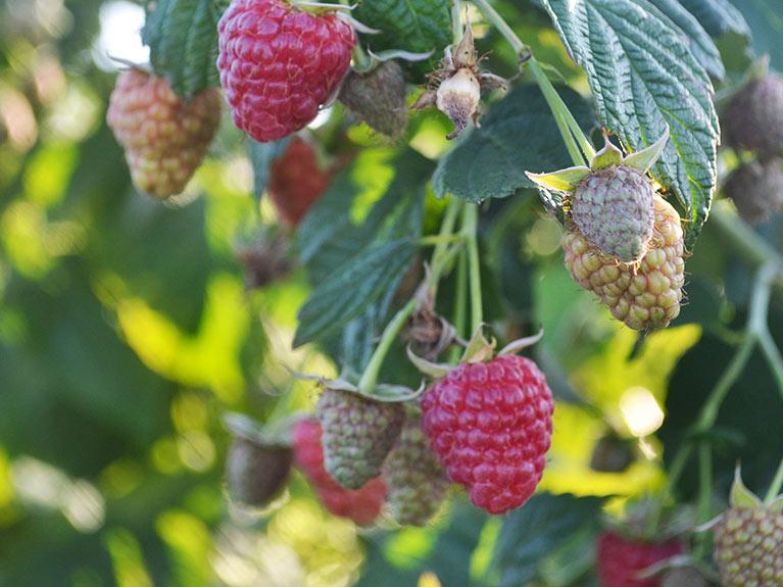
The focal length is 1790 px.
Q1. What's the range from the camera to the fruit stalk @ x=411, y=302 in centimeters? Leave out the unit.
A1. 31.1

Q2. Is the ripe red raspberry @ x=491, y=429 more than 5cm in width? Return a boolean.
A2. false

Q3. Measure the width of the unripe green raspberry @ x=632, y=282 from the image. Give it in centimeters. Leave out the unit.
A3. 2.0

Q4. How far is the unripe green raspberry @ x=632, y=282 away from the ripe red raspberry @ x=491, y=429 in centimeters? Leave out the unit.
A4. 3.9

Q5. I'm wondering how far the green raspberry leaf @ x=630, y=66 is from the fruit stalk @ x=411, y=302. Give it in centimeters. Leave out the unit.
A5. 6.4

